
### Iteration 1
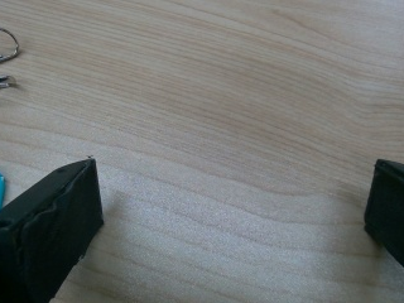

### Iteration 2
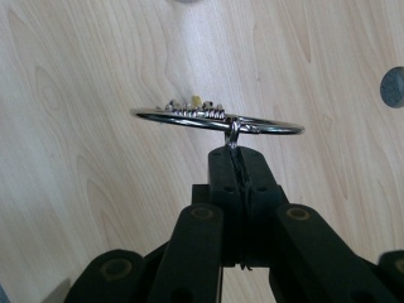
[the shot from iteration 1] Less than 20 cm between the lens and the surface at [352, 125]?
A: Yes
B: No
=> A
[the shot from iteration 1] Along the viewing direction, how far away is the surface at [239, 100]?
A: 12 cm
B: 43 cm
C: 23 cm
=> A
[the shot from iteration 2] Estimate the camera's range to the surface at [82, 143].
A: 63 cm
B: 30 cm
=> B
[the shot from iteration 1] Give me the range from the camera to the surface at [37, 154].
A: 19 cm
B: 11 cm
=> B
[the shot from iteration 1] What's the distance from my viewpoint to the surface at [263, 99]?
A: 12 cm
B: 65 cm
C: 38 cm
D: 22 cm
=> A
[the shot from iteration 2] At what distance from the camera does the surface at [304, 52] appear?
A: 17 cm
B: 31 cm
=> B
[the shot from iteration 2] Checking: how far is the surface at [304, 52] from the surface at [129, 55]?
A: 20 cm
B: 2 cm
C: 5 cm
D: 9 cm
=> A
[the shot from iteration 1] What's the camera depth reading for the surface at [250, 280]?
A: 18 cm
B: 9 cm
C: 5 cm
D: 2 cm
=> B
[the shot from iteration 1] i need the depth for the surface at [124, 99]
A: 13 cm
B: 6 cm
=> A
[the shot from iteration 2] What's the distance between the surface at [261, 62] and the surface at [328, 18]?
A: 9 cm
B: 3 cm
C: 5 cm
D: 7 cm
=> A
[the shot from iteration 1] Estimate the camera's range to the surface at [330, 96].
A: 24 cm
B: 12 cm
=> B
